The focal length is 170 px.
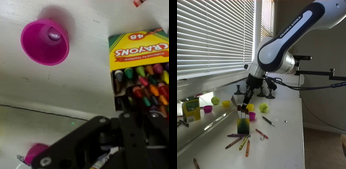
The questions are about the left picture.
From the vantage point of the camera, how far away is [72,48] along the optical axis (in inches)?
10.12

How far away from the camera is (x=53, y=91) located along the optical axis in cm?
31.3

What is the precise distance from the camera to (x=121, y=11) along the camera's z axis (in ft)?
0.712

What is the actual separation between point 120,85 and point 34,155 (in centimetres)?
31.5

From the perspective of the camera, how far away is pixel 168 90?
16.2cm

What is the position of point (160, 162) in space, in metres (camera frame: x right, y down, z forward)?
(0.037, 0.039, 0.082)

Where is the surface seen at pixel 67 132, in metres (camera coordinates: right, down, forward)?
(-0.037, 0.106, 0.385)

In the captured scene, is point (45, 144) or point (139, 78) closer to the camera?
point (139, 78)

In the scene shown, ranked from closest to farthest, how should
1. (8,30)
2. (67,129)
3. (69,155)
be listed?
1. (69,155)
2. (8,30)
3. (67,129)

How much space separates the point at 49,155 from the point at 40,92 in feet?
0.774

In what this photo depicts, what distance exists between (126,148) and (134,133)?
1.5 cm

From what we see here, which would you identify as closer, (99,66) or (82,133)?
(82,133)

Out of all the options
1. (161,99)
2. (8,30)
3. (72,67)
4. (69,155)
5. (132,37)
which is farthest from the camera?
(72,67)

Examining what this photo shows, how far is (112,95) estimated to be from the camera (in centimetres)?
30.9

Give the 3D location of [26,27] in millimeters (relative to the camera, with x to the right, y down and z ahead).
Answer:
(-67, -67, 209)

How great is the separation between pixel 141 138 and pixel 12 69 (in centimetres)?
25.1

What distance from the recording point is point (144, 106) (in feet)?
0.457

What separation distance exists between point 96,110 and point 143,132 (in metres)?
0.209

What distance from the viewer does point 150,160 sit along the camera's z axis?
7.6cm

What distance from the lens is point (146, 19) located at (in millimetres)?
220

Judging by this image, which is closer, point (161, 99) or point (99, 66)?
point (161, 99)

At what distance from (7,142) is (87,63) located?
296 millimetres

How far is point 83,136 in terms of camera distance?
0.334 ft
